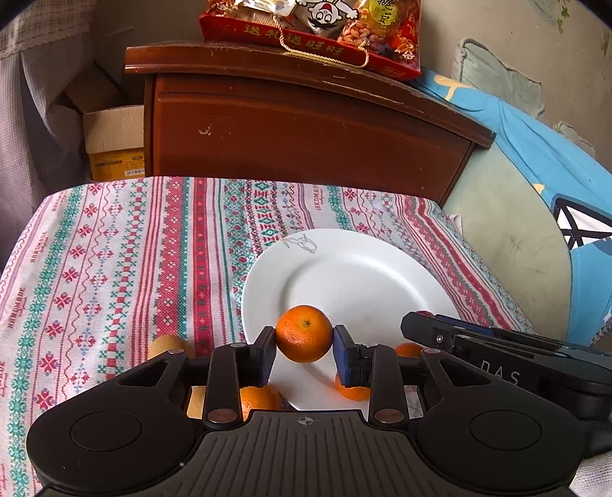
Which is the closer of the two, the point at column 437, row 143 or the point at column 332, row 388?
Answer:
The point at column 332, row 388
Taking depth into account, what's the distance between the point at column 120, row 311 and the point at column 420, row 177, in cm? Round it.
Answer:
41 centimeters
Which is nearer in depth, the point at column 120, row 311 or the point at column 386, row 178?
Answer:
The point at column 120, row 311
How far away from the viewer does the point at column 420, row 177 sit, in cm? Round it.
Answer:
39 centimeters
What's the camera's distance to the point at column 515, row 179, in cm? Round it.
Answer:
32 centimeters
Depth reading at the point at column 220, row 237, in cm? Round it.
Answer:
27 centimeters
